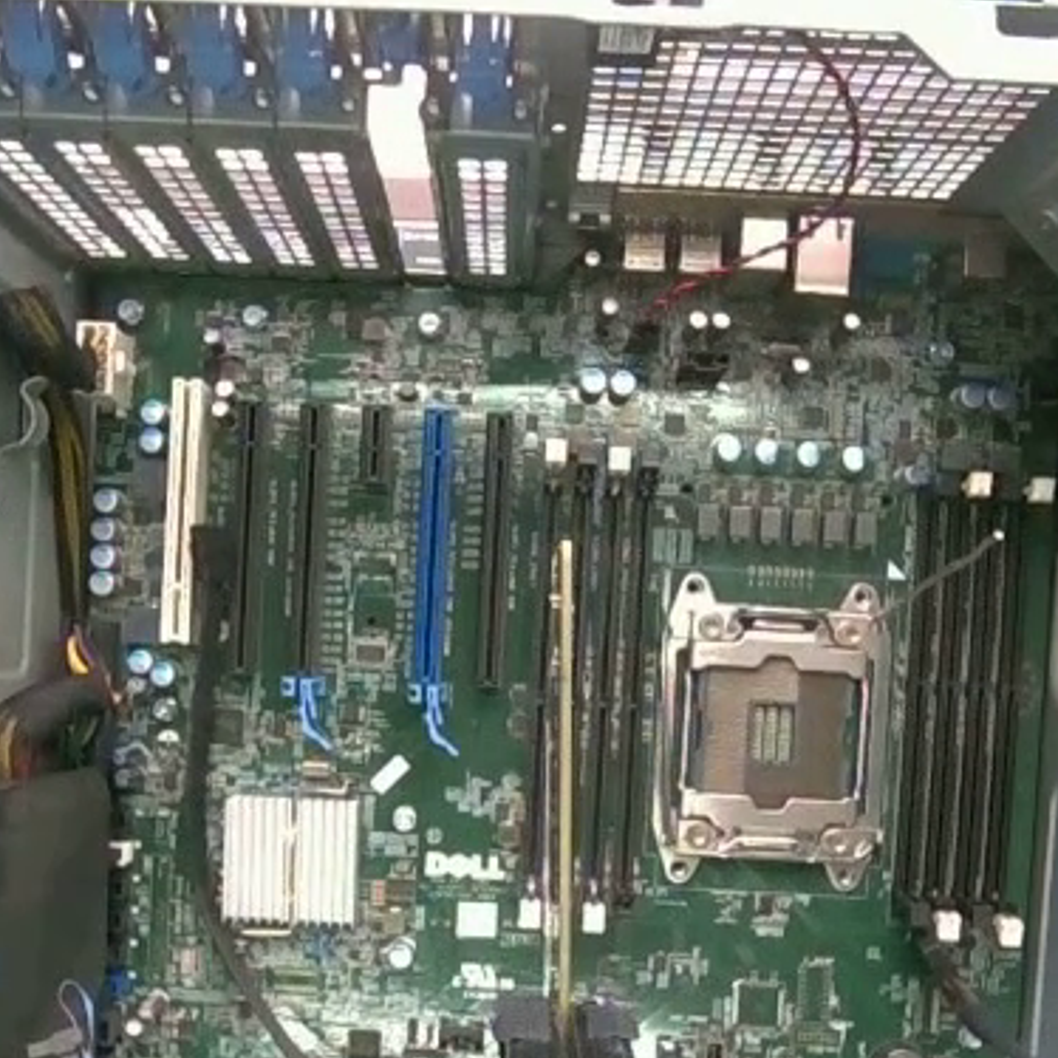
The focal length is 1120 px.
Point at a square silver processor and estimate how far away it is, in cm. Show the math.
Position in the image: (773, 711)
Opposite edges: (765, 857), (778, 608)
Apparent span = √((778 − 765)² + (857 − 608)²) = 249 px
Actual span ≈ 8.3 cm
Depth = focal length × actual span ÷ apparent span = 1120 × 8.3 ÷ 249 = 37.3 cm
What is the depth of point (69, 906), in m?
0.32
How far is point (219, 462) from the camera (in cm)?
37.3
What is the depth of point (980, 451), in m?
0.37
